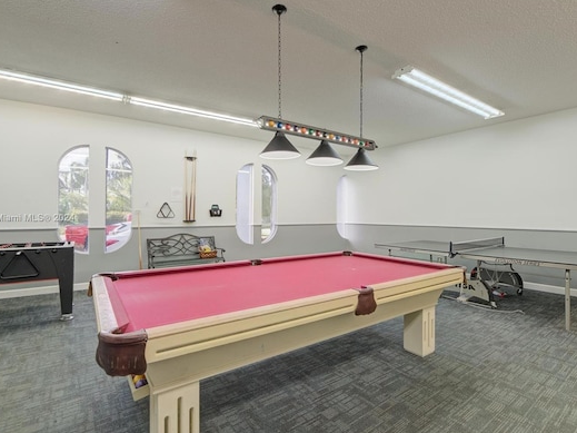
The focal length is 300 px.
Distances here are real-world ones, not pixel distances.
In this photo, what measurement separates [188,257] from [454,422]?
4621 millimetres

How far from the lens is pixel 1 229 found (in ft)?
14.0

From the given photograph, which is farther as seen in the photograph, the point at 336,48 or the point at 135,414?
the point at 336,48

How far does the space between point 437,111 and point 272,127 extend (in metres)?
3.19

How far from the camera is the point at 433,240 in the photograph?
19.8 feet

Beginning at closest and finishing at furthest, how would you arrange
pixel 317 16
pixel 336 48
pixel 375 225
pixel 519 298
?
1. pixel 317 16
2. pixel 336 48
3. pixel 519 298
4. pixel 375 225

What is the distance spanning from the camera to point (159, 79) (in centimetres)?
356

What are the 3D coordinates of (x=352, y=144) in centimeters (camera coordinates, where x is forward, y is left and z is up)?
(339, -73, 82)

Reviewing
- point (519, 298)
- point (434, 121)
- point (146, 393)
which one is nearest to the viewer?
point (146, 393)

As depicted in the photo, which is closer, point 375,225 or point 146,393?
point 146,393

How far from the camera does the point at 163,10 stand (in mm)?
2378

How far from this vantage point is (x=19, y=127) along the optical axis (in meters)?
4.35

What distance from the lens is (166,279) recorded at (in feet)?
7.75

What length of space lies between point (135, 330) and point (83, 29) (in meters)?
2.71

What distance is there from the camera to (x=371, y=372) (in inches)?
93.1

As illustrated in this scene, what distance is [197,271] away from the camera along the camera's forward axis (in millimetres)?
2655

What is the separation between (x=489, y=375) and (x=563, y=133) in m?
4.25

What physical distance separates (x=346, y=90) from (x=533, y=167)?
346 centimetres

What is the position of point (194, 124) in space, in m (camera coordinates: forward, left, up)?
(5.36, 1.70, 1.66)

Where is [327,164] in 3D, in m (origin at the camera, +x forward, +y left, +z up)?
(3.27, -0.42, 0.57)

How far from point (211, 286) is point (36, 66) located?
320 centimetres

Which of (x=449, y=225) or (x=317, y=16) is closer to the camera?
(x=317, y=16)

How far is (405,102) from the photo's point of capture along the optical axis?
4.30m
